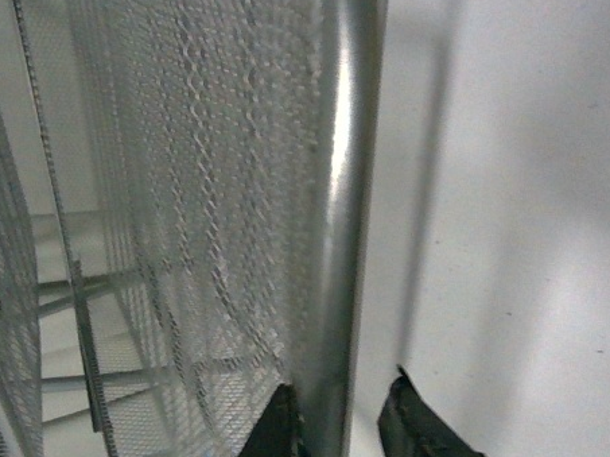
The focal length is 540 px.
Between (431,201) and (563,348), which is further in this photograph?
(431,201)

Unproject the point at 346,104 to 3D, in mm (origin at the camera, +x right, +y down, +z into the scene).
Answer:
(6, -17, 76)

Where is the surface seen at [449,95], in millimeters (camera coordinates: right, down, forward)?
(49, -45, 190)

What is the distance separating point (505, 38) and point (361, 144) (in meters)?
0.110

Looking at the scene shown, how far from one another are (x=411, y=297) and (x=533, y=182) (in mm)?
80

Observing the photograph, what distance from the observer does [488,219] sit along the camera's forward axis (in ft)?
0.593

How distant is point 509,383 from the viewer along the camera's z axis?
0.182 meters

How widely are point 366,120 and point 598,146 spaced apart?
0.307ft

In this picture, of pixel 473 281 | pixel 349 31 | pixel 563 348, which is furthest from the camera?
pixel 473 281

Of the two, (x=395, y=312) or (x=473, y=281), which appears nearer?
(x=473, y=281)

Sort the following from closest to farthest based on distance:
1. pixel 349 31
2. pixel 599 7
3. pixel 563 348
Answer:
1. pixel 349 31
2. pixel 599 7
3. pixel 563 348

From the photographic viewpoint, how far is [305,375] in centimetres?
8.7

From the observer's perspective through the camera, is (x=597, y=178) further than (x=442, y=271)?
No

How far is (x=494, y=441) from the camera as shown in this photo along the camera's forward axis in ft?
0.628

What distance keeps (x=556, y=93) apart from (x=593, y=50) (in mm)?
14

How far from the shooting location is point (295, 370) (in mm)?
89

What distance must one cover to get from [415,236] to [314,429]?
0.458 feet

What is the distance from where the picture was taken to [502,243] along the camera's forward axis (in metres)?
0.177

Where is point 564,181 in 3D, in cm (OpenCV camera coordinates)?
(7.2, -1.3, 15.3)

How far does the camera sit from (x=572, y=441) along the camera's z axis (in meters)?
0.161

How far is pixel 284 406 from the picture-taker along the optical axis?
3.37 inches

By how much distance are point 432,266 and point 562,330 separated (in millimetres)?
59

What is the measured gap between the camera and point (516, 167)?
6.61 inches
